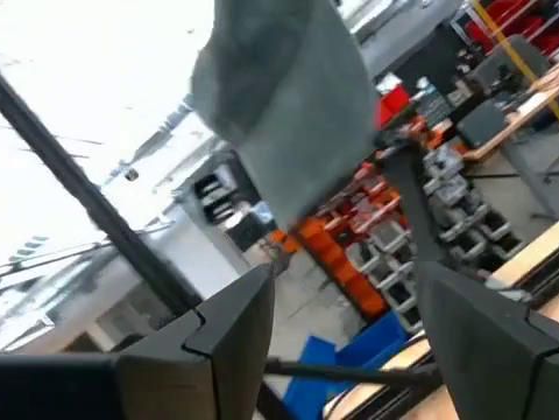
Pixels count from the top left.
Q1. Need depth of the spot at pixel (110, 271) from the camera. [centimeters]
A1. 527.0 centimeters.

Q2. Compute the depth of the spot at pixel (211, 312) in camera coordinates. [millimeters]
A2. 74 millimeters.

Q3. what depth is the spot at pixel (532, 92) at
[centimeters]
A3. 218.5 centimeters.

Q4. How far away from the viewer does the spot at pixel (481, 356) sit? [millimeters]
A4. 70 millimeters.

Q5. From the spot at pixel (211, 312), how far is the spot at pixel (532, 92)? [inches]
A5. 107.4 inches.

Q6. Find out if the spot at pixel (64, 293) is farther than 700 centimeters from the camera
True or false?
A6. False.

